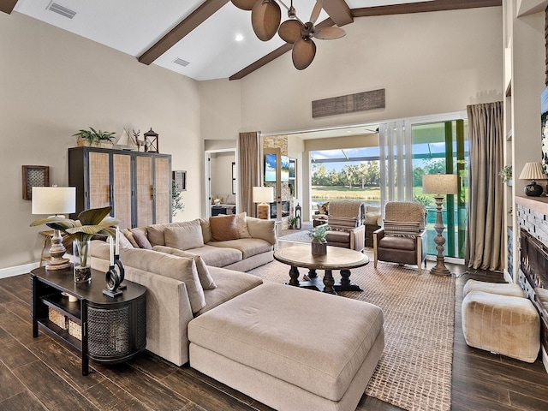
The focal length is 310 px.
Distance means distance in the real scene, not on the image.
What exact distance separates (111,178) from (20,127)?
4.63ft

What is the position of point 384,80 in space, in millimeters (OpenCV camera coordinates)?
(1973, -2249, 5590)

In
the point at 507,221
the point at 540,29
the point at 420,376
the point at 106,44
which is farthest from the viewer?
the point at 106,44

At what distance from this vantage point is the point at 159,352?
2287 millimetres

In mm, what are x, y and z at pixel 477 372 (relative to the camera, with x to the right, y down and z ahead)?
(1423, 1172, 2182)

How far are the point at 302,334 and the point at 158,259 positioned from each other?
1227mm

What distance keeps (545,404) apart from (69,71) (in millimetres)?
6950

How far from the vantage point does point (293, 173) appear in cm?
1039

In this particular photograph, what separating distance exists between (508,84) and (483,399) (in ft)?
12.0

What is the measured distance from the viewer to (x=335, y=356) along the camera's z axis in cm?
163

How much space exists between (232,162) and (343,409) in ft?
30.4

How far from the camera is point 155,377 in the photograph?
6.98 ft

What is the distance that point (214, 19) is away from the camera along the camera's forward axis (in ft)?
18.1

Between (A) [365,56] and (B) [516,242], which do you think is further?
(A) [365,56]

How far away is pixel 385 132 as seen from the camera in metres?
5.72

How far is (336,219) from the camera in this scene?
221 inches

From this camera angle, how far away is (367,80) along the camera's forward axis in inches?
226

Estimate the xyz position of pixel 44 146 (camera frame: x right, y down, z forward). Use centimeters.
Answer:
(-364, -93, 494)

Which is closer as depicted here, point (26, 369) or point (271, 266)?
point (26, 369)

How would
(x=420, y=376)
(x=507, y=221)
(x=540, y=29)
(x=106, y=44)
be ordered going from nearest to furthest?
(x=420, y=376) < (x=540, y=29) < (x=507, y=221) < (x=106, y=44)

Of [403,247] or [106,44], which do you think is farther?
[106,44]

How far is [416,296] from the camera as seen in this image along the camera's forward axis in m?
3.61

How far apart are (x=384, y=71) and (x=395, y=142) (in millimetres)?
1274
